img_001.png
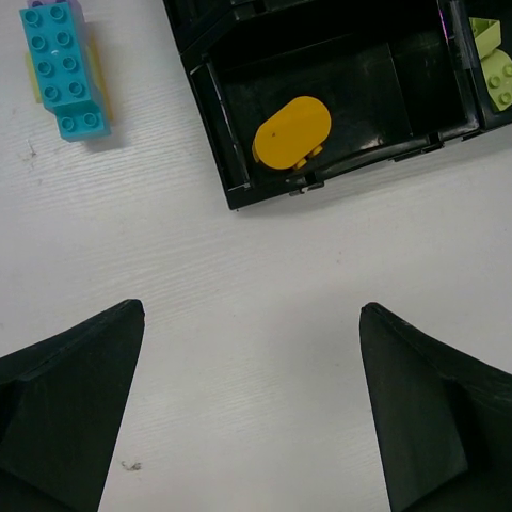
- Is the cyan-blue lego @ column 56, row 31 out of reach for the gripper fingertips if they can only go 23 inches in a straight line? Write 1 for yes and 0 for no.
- 0
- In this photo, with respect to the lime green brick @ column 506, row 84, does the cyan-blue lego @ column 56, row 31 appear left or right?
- left
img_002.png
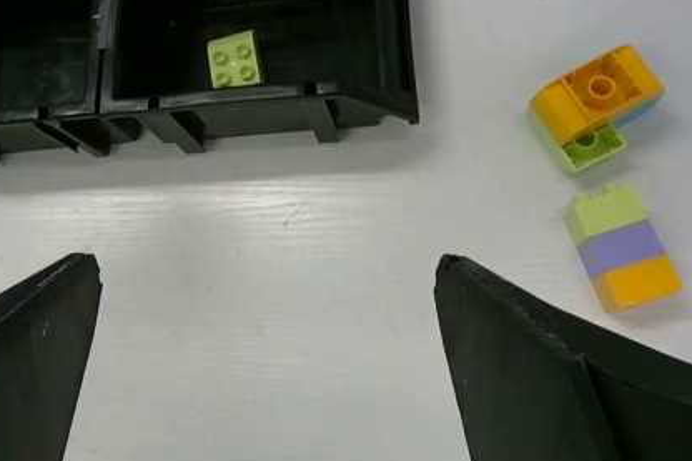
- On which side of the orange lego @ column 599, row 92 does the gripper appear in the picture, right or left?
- left
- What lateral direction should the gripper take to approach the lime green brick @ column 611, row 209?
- right
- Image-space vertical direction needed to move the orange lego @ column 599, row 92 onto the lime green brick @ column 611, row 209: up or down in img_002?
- down
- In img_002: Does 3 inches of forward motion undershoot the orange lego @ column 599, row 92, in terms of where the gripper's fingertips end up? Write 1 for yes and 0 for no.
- 1
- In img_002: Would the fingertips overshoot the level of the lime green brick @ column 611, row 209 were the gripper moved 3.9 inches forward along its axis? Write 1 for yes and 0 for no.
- 0
